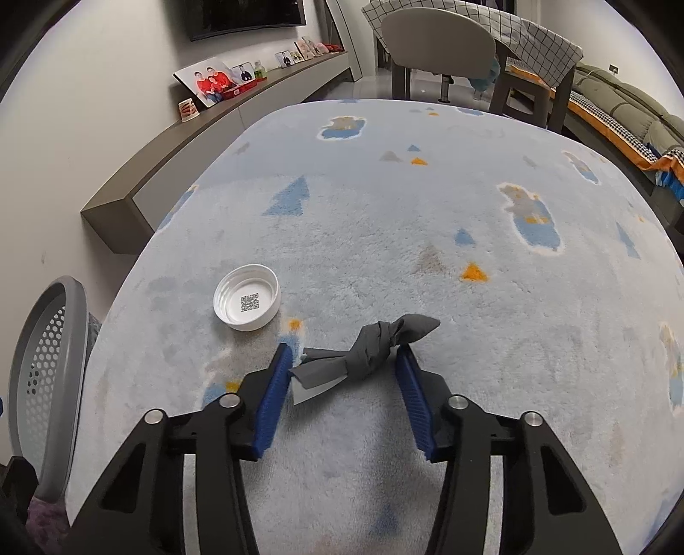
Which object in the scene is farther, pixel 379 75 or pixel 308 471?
pixel 379 75

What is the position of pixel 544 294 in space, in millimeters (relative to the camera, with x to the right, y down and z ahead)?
(130, 2, 133)

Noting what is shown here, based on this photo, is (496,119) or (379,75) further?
(379,75)

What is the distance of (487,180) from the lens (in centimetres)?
20.2

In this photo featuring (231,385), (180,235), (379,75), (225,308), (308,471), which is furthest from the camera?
(379,75)

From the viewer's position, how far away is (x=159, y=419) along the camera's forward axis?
0.062m

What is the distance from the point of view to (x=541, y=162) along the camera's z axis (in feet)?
0.743

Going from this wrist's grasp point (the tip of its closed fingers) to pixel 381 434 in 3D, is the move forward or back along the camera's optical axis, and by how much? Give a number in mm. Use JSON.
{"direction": "back", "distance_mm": 24}

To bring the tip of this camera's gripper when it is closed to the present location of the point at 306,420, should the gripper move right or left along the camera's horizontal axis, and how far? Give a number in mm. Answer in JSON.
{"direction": "left", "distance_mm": 18}

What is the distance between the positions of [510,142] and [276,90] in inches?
43.01

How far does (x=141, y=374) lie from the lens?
0.127 meters

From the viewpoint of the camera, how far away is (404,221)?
17.6cm

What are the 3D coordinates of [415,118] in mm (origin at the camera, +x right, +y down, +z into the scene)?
(98, -235, 291)

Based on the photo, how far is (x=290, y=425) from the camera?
0.361 ft

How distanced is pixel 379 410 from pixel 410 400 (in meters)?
0.025

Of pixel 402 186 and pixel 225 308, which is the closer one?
pixel 225 308

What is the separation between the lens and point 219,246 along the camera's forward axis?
0.181 metres

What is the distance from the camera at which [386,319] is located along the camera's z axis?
136 millimetres

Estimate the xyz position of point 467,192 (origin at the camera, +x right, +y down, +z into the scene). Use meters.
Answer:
(0.104, -0.083, 0.191)

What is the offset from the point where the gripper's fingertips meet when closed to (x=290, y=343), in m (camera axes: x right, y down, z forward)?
(-0.028, -0.009, 0.004)

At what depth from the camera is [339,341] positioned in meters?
0.132

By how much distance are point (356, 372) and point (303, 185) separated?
0.165 m

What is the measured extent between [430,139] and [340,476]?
12.34 inches

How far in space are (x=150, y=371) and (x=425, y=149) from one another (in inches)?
12.09

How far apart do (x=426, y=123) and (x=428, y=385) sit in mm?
329

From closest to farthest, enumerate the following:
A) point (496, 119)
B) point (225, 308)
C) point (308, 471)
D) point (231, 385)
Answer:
point (308, 471) < point (231, 385) < point (225, 308) < point (496, 119)

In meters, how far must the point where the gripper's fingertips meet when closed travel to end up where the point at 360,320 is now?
0.024
